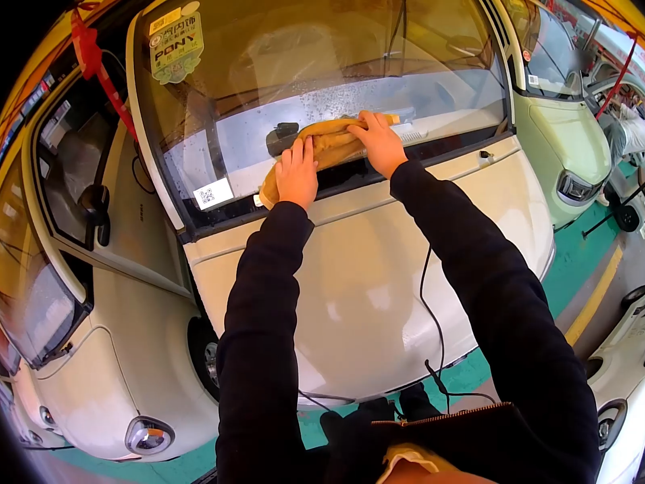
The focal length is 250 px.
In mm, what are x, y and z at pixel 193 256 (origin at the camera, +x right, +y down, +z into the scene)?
(-330, 31, 570)

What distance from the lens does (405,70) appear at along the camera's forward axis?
0.921 m

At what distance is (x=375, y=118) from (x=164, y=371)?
1053 mm

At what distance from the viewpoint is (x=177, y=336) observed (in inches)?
33.14

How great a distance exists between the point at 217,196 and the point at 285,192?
0.674ft

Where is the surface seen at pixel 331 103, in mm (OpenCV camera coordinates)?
(12, -300, 478)

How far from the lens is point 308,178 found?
0.445m

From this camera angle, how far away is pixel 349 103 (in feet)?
1.593

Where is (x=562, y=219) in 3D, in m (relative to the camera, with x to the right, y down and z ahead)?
(1.352, -0.168, 0.911)

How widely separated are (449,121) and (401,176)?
42.6cm

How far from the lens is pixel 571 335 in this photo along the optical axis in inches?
40.47

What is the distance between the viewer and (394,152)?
416mm

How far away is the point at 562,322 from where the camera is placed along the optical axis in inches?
50.59

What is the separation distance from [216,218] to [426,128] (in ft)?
1.981

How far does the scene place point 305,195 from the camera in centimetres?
43.3

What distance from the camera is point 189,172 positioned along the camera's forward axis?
74.0 cm

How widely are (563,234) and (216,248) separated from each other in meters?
2.268
